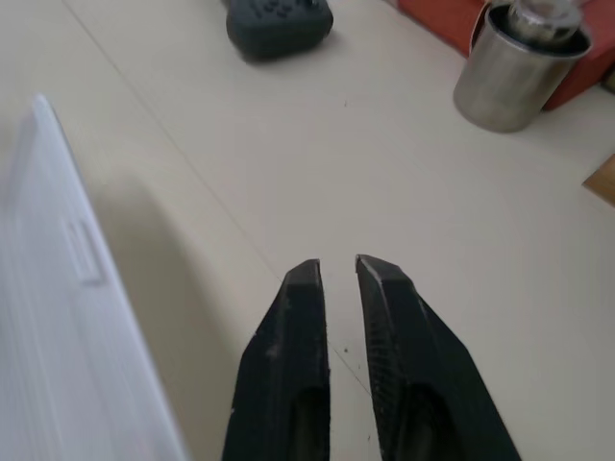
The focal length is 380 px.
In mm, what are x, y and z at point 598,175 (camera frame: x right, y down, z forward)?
(227, -42, 288)

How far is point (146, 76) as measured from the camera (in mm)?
309

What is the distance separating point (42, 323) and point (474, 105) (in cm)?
34.5

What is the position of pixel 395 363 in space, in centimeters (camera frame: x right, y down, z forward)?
(1.6, 2.2, 6.3)

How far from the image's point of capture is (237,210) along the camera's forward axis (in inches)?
9.71

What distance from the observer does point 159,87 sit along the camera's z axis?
0.995ft

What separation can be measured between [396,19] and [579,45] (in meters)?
0.183

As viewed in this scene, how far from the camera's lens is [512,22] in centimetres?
28.0

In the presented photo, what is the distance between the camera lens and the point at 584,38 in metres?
0.284

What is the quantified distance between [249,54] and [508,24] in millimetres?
206

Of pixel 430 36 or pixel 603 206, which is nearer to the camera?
pixel 603 206

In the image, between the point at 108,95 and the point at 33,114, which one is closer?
the point at 33,114

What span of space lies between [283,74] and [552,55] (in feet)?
0.683

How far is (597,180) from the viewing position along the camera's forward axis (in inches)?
11.43

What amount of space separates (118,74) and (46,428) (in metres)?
0.259

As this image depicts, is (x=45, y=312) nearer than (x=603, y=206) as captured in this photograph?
Yes

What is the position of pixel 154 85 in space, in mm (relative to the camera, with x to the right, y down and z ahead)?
(-119, -116, 303)

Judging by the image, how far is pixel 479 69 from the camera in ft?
1.014

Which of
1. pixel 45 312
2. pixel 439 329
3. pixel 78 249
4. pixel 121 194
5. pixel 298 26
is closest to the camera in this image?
pixel 439 329

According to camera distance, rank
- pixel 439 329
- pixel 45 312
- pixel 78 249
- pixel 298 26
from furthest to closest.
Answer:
pixel 298 26 → pixel 45 312 → pixel 78 249 → pixel 439 329

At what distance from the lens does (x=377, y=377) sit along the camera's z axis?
7.2 centimetres

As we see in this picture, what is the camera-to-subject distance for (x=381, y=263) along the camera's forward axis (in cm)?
9.0

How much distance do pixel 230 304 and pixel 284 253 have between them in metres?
0.046
